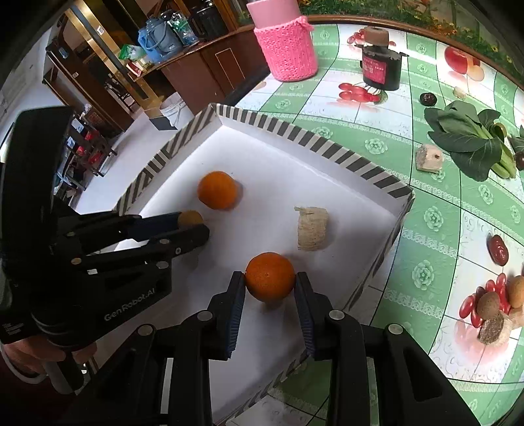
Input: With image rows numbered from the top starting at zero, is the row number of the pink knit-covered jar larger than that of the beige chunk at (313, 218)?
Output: No
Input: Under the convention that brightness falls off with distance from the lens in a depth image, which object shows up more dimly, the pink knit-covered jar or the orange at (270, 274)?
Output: The pink knit-covered jar
